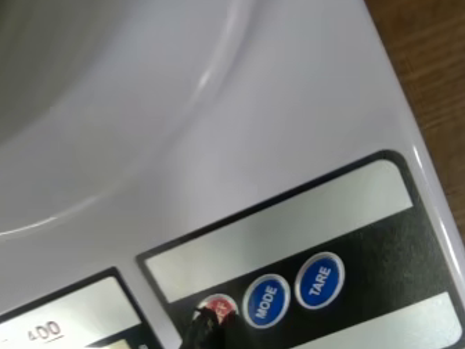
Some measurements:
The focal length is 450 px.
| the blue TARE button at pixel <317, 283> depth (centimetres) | 11.0 |
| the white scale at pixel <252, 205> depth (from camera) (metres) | 0.107 |
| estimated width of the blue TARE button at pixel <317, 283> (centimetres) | 1.1 |
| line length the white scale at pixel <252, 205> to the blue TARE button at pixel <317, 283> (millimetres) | 25 |
